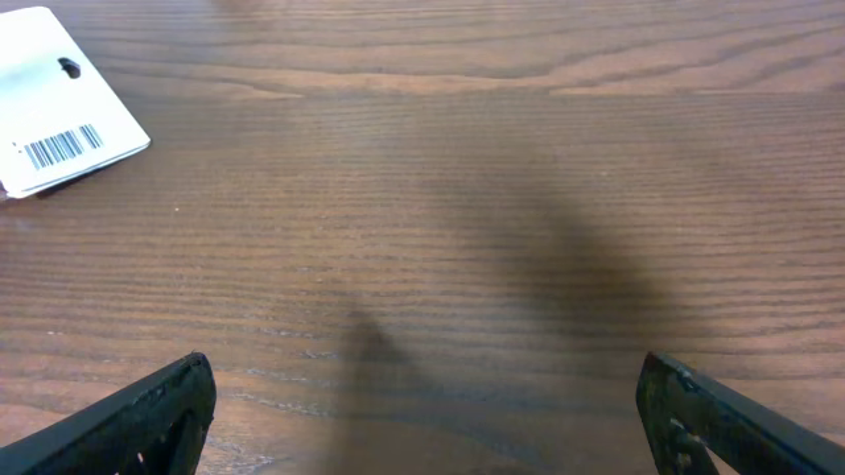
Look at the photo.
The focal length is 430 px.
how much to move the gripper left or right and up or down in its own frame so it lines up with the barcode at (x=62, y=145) It's 7.4 inches to the left and 0.9 inches up.
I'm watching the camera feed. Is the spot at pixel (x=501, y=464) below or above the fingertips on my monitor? In the frame, the spot at pixel (x=501, y=464) is below the fingertips.
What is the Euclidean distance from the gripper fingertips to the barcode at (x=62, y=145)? Something like 9.5 inches.
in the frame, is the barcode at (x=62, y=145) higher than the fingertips Yes.
